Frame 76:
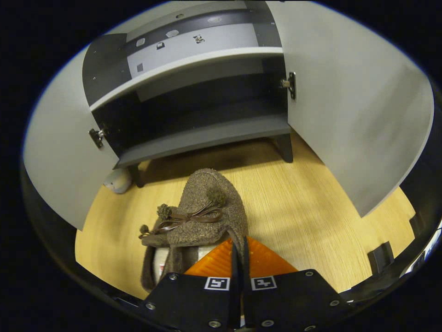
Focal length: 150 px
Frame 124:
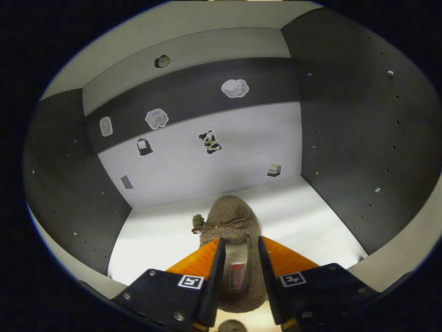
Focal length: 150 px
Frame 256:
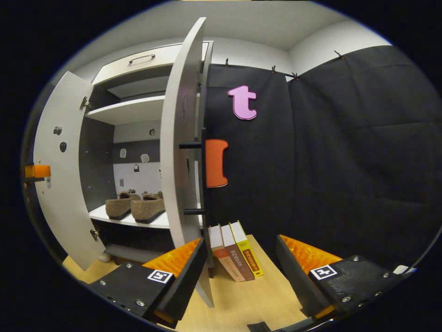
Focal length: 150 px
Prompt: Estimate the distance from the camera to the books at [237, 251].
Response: About 450 millimeters.

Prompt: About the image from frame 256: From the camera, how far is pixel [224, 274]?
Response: About 528 millimeters.

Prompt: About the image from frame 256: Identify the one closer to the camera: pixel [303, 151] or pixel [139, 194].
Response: Pixel [139, 194].

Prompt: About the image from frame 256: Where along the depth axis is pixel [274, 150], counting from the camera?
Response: About 948 millimeters.

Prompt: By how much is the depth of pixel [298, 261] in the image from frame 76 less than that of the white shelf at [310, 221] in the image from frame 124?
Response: 43 millimeters.

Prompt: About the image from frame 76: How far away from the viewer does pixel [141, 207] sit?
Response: About 361 millimeters.

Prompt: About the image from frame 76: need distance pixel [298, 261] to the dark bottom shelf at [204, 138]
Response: About 340 millimeters.

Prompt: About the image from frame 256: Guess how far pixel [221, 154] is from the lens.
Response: About 906 millimeters.

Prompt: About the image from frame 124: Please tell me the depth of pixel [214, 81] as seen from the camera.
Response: About 239 millimeters.

